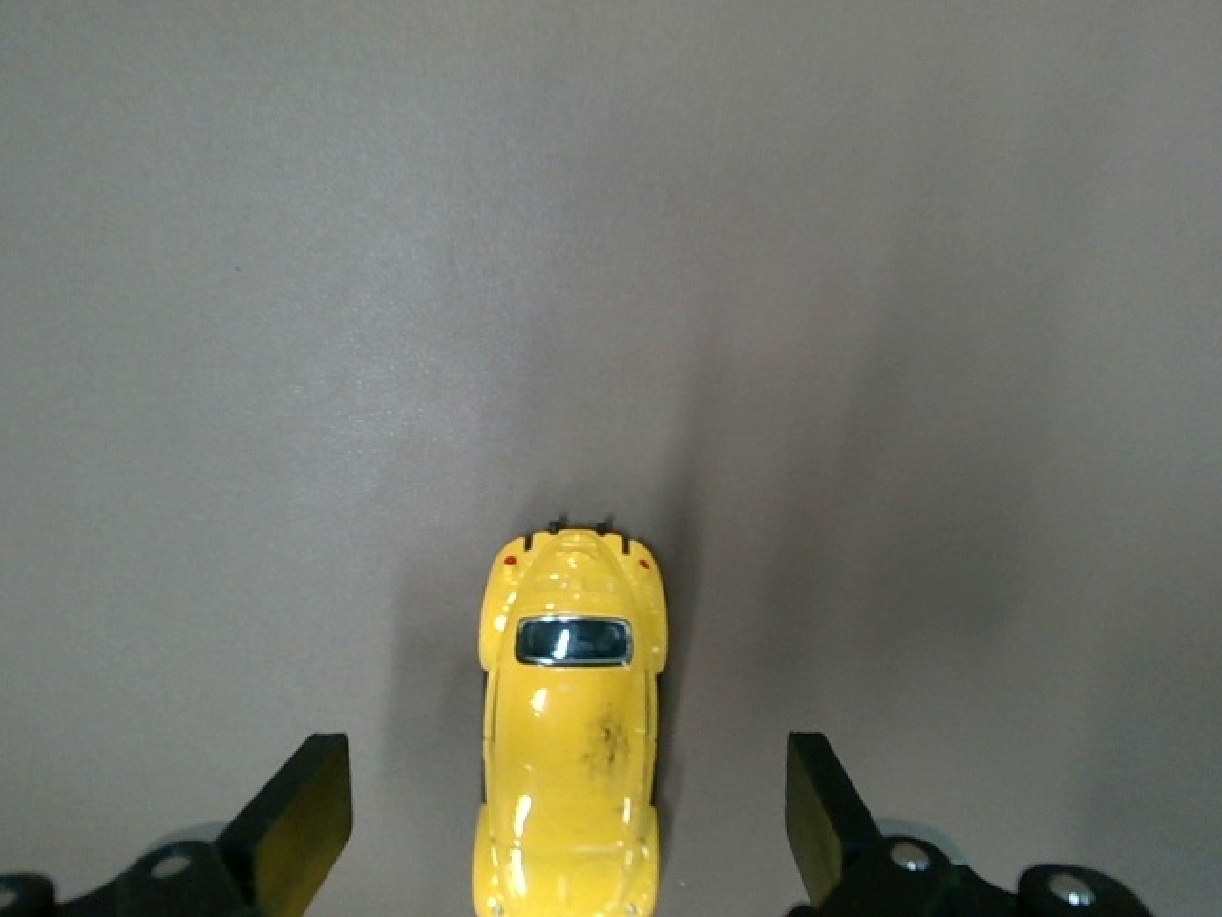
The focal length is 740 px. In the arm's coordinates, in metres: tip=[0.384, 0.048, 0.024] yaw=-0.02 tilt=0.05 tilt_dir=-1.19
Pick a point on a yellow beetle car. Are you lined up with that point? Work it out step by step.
Yellow beetle car: pixel (568, 755)
Going straight down, the gripper lands at: (570, 746)
Offset right in the image ≈ 0.000 m
Offset up in the image ≈ 0.002 m
Image right, in the arm's axes = (cos(yaw), sin(yaw)) = (cos(-0.02), sin(-0.02)) = (1.000, -0.020)
Image up, in the arm's axes = (-sin(yaw), cos(yaw)) = (0.020, 1.000)
Move = offset right · image right + offset up · image up = 0.000 · (1.000, -0.020) + 0.002 · (0.020, 1.000) = (0.000, 0.002) m
Target = tip + move = (0.384, 0.048) + (0.000, 0.002) = (0.384, 0.050) m
Length of the move = √(0.000² + 0.002²) = 0.002 m
Lined up (within 0.02 m)? 0.002 < 0.02, so yes
